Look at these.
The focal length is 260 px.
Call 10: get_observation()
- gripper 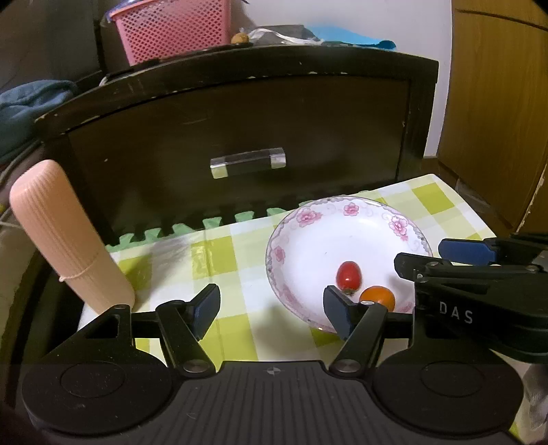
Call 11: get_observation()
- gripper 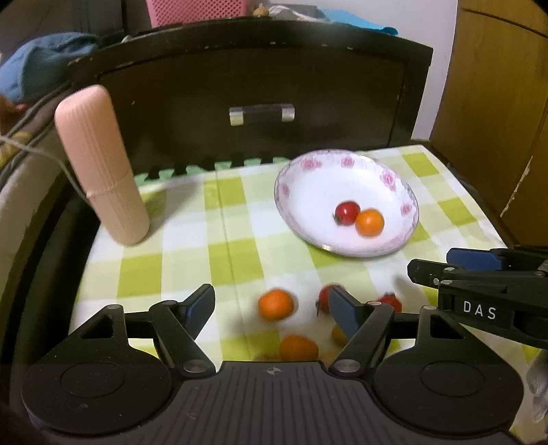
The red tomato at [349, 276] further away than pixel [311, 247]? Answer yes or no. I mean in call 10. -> no
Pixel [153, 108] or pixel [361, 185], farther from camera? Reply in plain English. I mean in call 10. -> Out of pixel [153, 108] and pixel [361, 185], the one further from the camera is pixel [361, 185].
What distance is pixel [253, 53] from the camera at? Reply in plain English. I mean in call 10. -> Pixel [253, 53] appears at a camera distance of 22.3 centimetres.
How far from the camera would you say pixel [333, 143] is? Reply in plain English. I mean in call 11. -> Seen from the camera, pixel [333, 143] lies at a depth of 39.7 centimetres.
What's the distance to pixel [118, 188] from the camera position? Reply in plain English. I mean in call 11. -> From the lens, pixel [118, 188] is about 22.4 centimetres away.
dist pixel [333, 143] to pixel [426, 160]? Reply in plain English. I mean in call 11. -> Straight-line distance, pixel [333, 143] to pixel [426, 160]: 18.0 centimetres.
